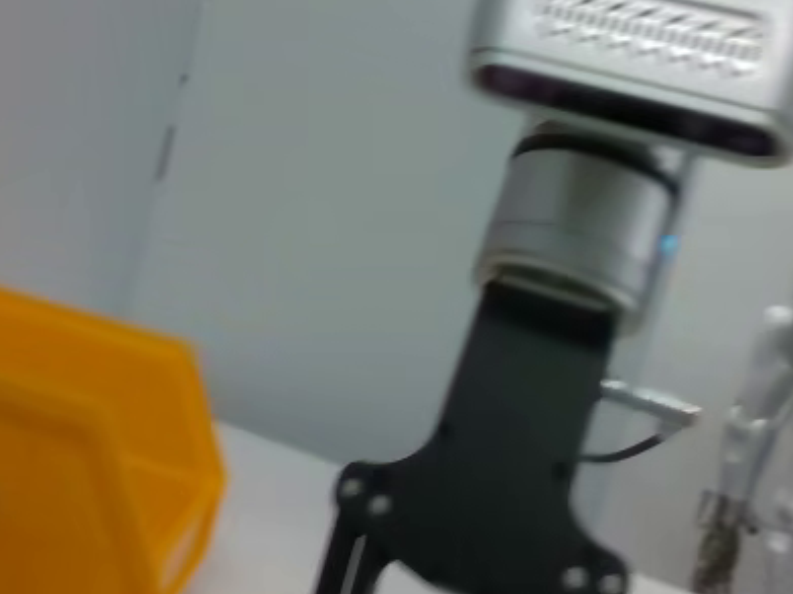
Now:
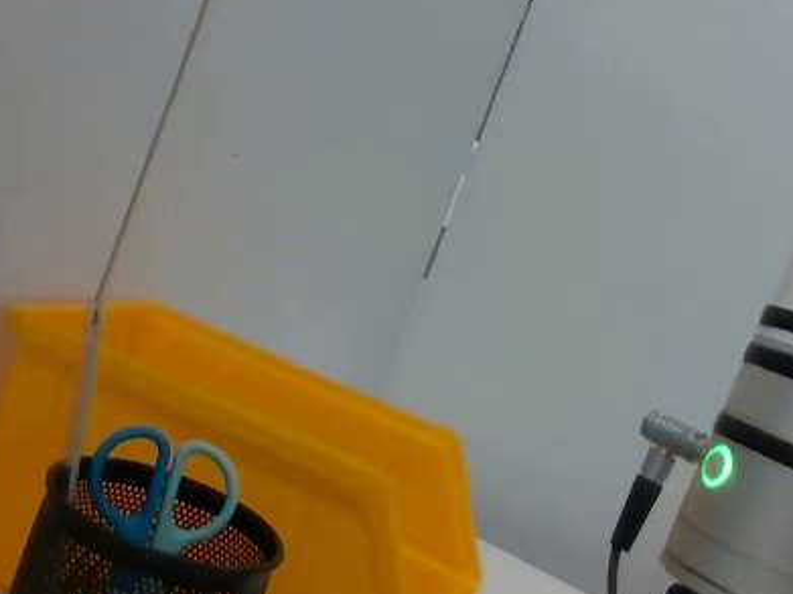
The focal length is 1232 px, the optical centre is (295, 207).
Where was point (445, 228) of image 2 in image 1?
[172, 127]
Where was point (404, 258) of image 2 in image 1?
[132, 161]
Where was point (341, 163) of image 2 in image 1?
[49, 71]
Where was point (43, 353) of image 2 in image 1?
out of view
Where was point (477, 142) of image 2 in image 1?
[195, 35]
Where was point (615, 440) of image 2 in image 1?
[356, 317]
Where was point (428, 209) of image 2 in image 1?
[152, 109]
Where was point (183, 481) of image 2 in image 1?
out of view
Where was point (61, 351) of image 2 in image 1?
out of view
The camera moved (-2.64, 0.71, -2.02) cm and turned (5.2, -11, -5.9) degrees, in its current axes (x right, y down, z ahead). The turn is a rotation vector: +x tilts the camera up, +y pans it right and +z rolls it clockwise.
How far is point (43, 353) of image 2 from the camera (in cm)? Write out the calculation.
Match in image 1: out of view, so can't triangulate
Depth by eye ≈ 52.7 cm
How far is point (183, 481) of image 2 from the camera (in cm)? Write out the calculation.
Match in image 1: out of view, so can't triangulate
Depth by eye ≈ 44.3 cm
